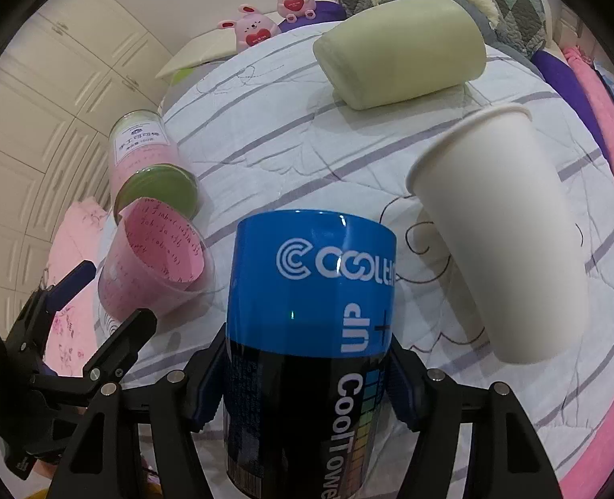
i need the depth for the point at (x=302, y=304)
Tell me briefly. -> Estimated at 2.6 in.
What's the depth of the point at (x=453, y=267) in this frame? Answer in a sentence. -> The point at (x=453, y=267) sits about 4.4 in away.
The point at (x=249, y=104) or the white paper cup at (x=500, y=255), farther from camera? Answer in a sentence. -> The more distant is the point at (x=249, y=104).
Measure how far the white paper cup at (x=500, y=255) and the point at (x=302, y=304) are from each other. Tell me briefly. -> ~2.7 in
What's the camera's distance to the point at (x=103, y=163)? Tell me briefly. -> About 46.1 in.
